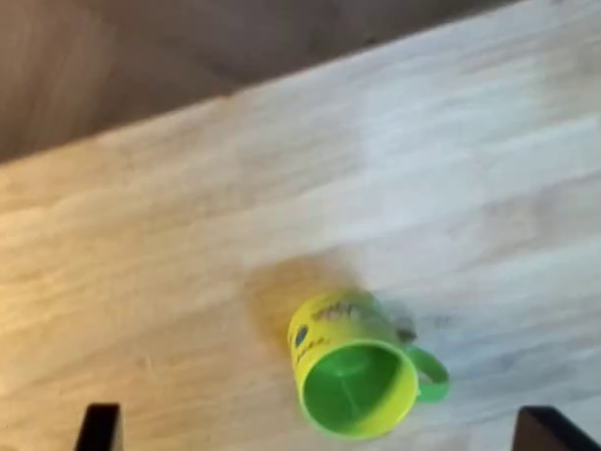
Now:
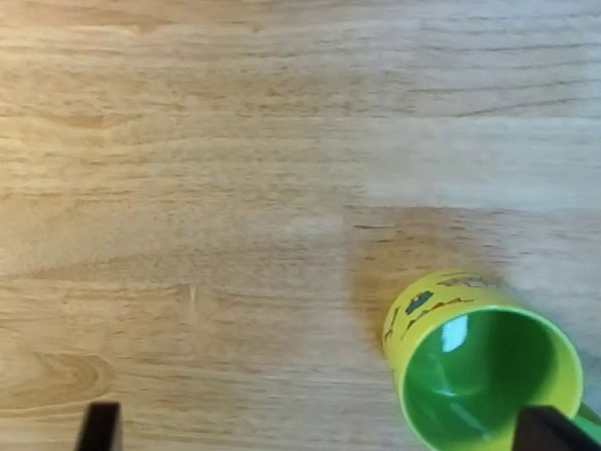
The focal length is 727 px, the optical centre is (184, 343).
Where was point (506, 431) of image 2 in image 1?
[383, 403]
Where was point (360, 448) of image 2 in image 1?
[301, 422]
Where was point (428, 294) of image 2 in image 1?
[306, 329]
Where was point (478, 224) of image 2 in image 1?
[327, 259]
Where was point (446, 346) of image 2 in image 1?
hidden
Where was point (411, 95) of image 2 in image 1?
[250, 192]
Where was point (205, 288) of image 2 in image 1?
[156, 357]
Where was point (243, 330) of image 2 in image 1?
[192, 375]
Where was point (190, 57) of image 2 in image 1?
[87, 214]
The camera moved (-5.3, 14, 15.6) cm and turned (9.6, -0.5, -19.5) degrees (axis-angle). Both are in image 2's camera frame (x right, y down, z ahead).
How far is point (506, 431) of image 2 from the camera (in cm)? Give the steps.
Match in image 1: (383, 403)
Lens distortion: small
With the camera's turn undone = (383, 403) rotated by (-9.6, 0.5, 19.5) degrees = (343, 594)
Parallax in x = 343 - 506 = -163 px
Pixels from centre = 343 - 184 = 159 px
Depth = (focal length * move right - pixels from centre * move ahead) / parallax = (727 * (-5.3) - 159 * 15.6) / (-163) = (-3853.1 - 2480.4) / (-163) = -6333.5 / (-163) = 38.9 cm
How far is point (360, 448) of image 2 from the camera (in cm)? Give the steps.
Match in image 1: (301, 422)
Lens distortion: small
With the camera's turn undone = (301, 422) rotated by (-9.6, 0.5, 19.5) degrees = (256, 584)
Parallax in y = 584 - 448 = 136 px
Pixels from centre = 584 - 343 = 241 px
Depth = (focal length * move down - pixels from centre * move ahead) / parallax = (727 * 14 - 241 * 15.6) / 136 = (10178 - 3759.6) / 136 = 6418.4 / 136 = 47.2 cm
